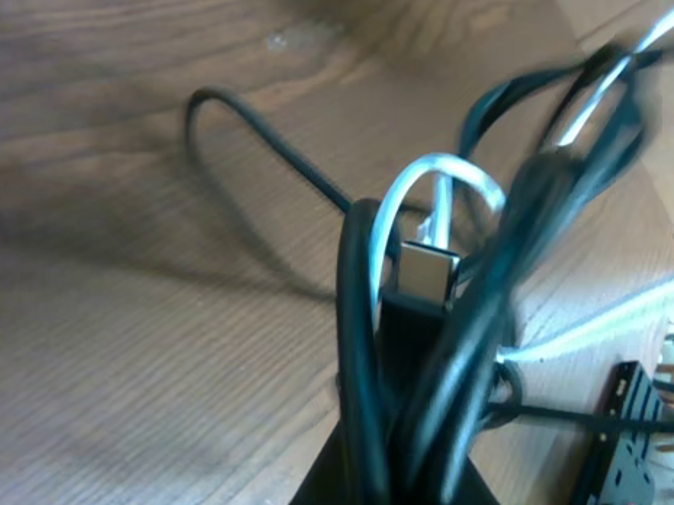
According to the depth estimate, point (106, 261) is 24.5 centimetres from the camera.
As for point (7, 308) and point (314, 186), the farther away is point (314, 186).
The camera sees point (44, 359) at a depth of 22.0 centimetres.
